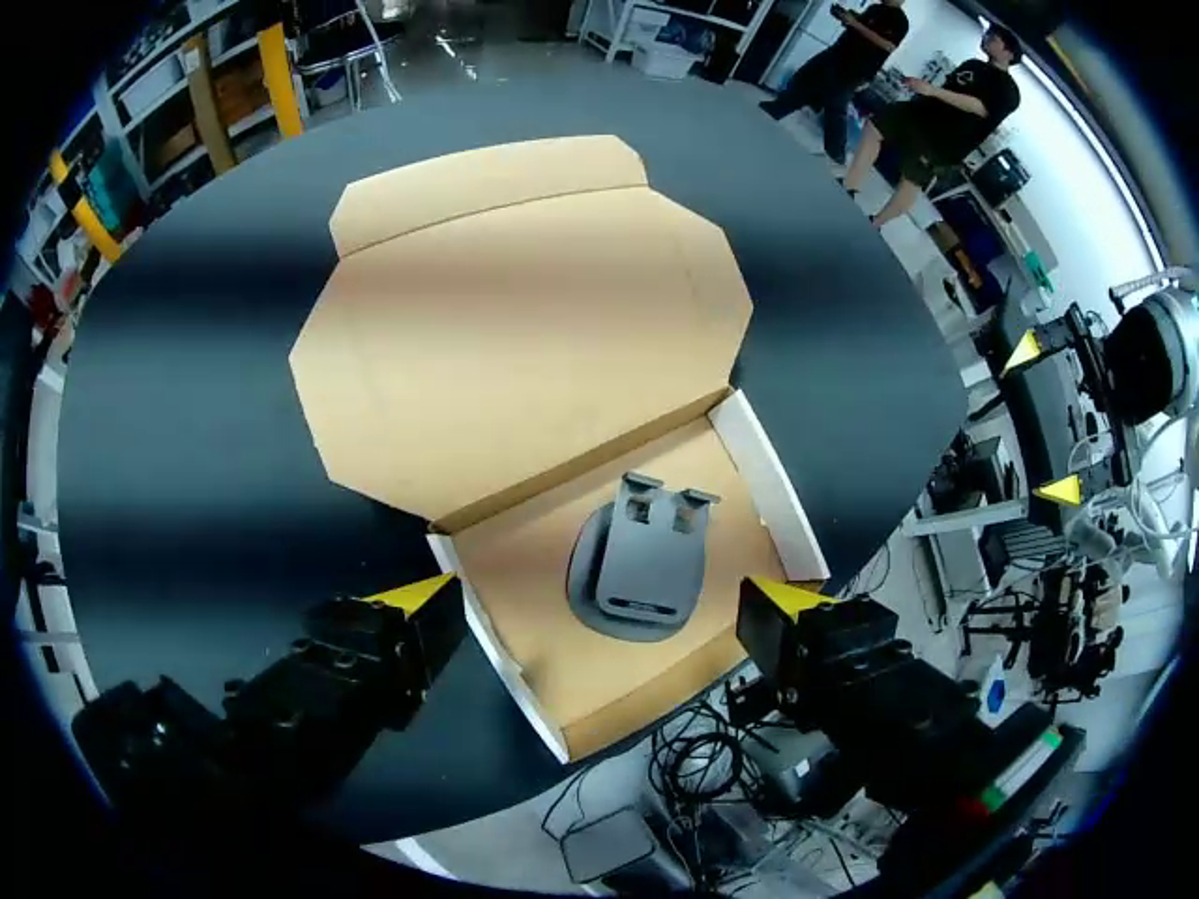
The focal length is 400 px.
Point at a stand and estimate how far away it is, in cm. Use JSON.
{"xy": [649, 560], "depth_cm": 21.0}
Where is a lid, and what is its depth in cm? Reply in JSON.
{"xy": [514, 319], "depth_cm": 18.2}
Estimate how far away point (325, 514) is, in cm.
19.2
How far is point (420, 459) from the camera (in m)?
0.17
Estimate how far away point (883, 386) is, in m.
0.34
